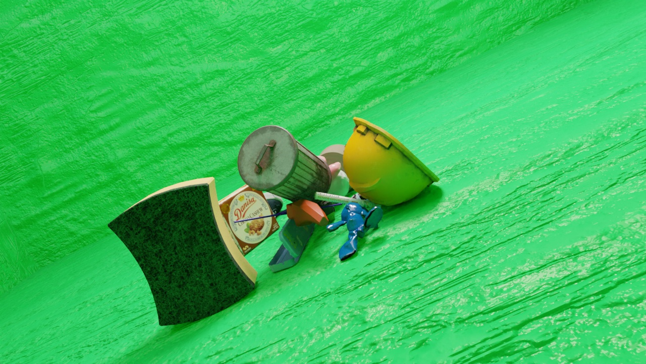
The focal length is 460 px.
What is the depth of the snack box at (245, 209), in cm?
119.4
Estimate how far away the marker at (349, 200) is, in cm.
98.6
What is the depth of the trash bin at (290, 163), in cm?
96.7
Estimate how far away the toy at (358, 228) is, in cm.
89.5
